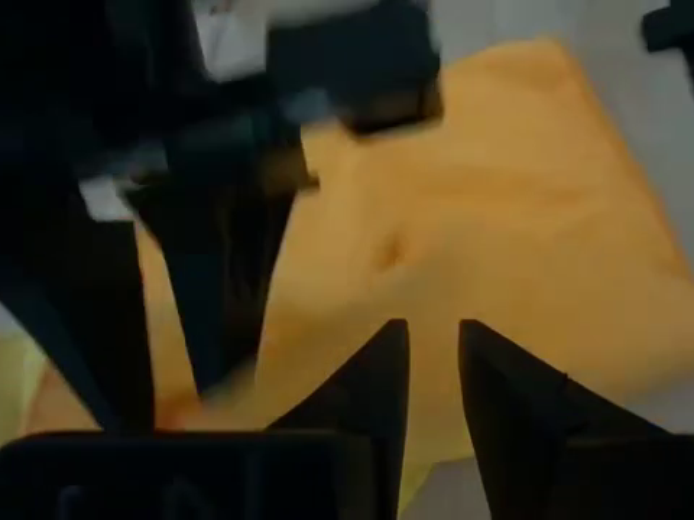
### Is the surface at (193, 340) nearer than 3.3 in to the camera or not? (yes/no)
no

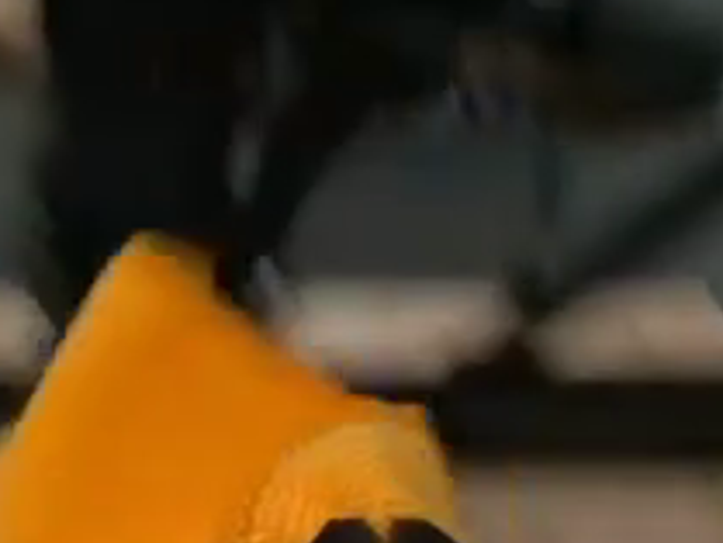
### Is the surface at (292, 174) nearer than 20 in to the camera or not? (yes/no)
yes

